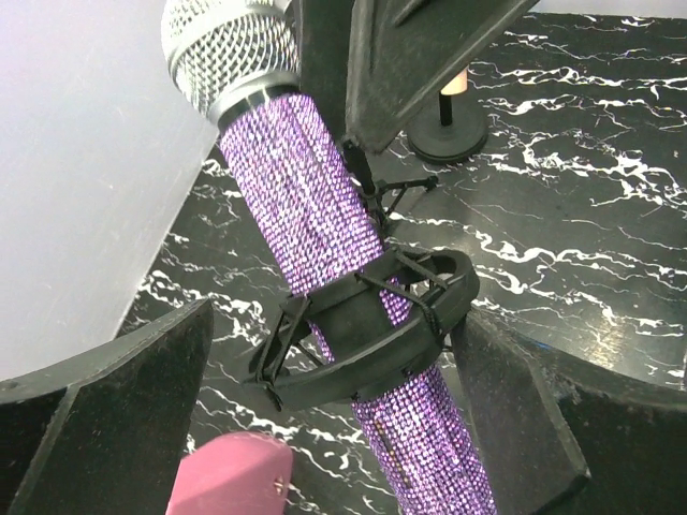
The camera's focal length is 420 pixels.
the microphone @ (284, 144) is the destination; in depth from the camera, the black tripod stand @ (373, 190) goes closer
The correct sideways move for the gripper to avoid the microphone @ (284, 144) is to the right.
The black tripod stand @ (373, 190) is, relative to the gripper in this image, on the right.
